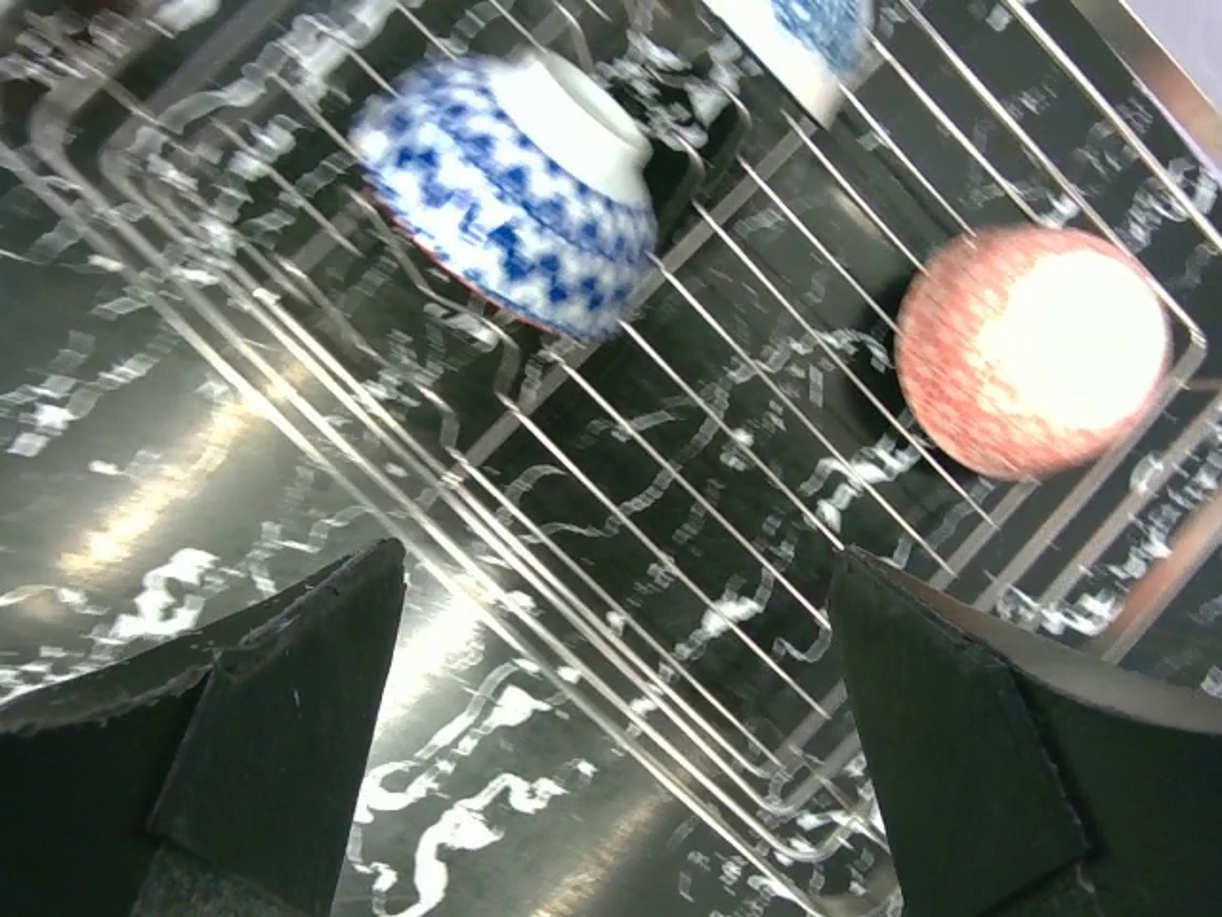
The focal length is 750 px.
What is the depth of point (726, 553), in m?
0.359
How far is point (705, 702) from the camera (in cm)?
35.8
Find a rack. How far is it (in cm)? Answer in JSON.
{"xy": [787, 801], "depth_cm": 36.2}
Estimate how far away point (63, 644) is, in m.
0.325
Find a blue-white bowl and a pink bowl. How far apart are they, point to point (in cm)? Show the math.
Blue-white bowl: pixel (503, 163), depth: about 22.6 cm
Pink bowl: pixel (1033, 348), depth: about 29.4 cm
Difference across the image: about 20.4 cm
Depth difference = 29.4 - 22.6 = 6.8 cm
Distance = sqrt(difference across the image^2 + depth difference^2) = sqrt(20.4^2 + 6.8^2) = 21.5 cm
